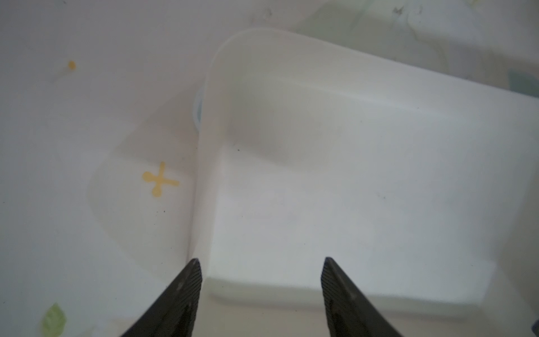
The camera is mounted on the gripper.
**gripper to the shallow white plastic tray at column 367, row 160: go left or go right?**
right

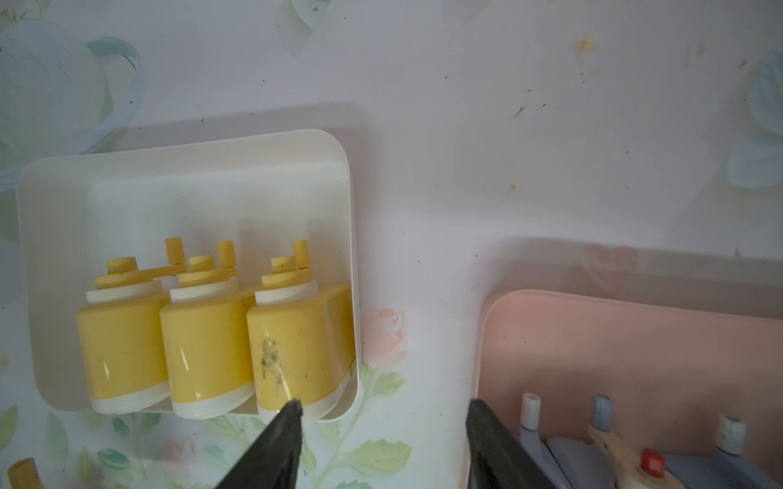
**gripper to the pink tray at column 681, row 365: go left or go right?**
right

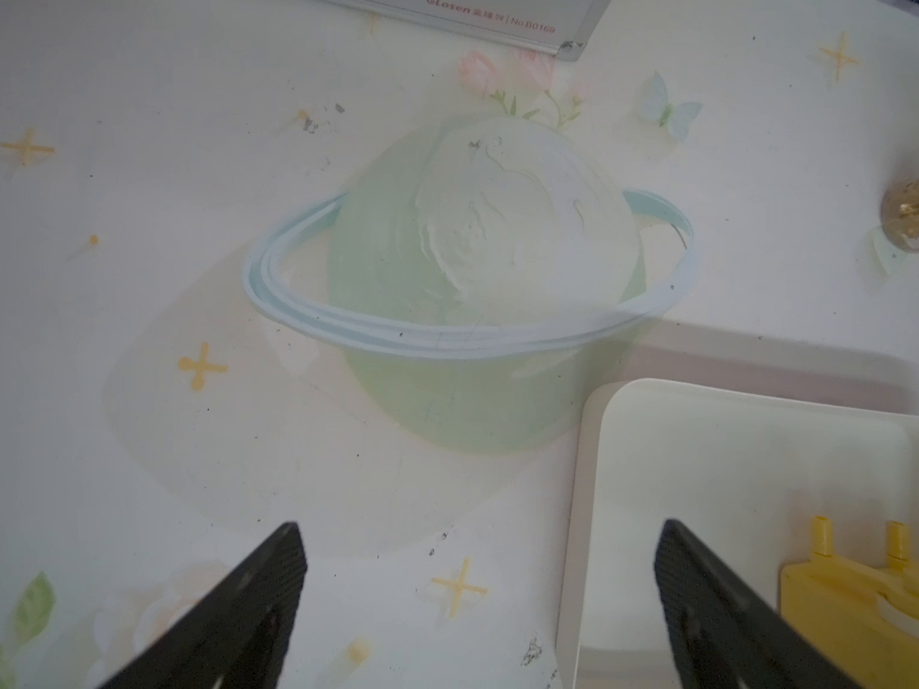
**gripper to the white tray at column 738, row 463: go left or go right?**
right

